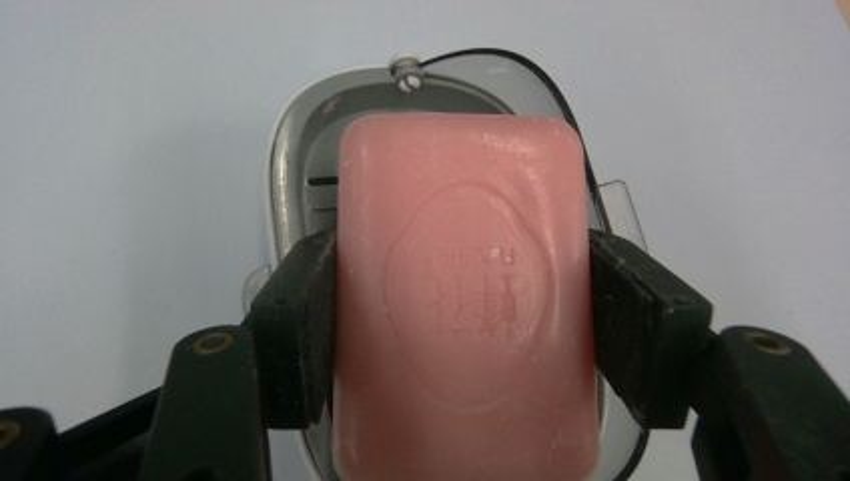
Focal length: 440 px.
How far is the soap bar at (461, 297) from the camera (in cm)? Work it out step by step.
Real size ≈ 4.9 cm
Edges: (337, 297), (590, 297)
Size in pixels = 590 - 337 = 253 px
Distance = focal length * real size / size in pixels = 440 * 4.9 / 253 = 8.5 cm
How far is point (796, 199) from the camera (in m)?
0.189
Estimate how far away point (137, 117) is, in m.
0.168
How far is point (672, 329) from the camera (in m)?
0.066
